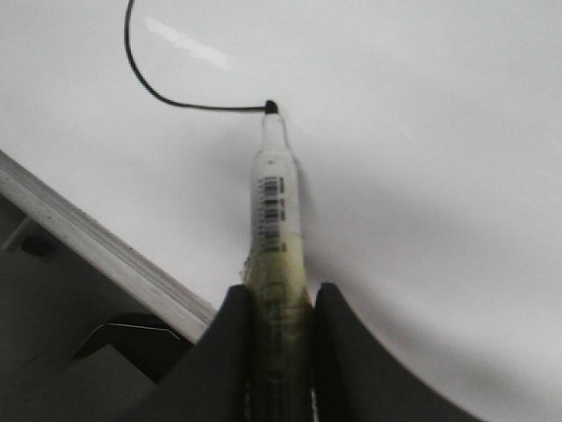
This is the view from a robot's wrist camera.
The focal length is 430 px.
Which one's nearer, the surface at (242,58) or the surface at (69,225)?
The surface at (242,58).
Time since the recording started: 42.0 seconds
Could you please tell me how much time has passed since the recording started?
42.0 seconds have passed since the recording started.
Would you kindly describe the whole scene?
A dark gripper holds a marker with its black tip against a white surface, where a black line has been drawn. The edge of the surface runs diagonally across the lower left, with a dark area beyond it. The lower part of the photo is rather blurry.
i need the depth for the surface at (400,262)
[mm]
~146 millimetres.
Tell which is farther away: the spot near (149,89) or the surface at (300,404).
The spot near (149,89).
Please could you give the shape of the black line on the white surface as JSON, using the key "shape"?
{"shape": "curved"}
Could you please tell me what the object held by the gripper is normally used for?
It is a marker pen, which is normally used for writing or drawing.
